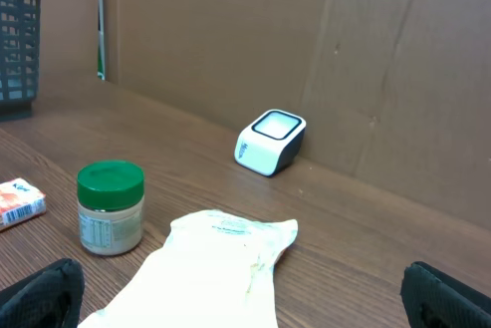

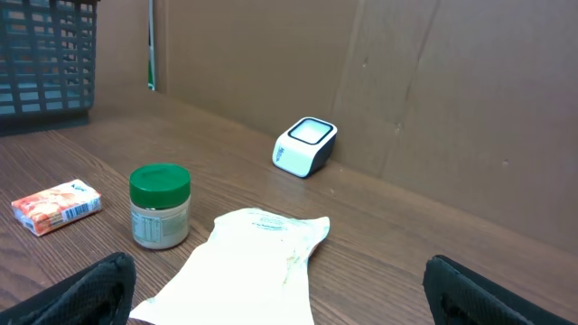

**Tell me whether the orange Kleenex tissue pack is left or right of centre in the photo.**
left

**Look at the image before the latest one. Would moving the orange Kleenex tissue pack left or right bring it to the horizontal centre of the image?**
right

